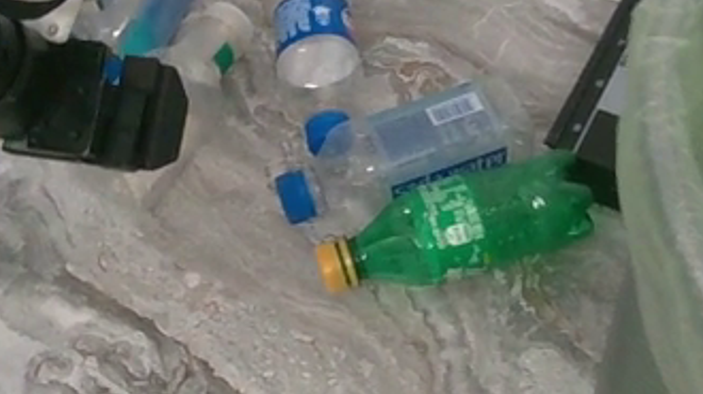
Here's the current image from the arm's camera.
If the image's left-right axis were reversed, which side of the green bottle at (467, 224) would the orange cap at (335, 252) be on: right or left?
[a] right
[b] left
[a]
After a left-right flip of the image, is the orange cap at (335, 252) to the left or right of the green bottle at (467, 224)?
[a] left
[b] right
[b]
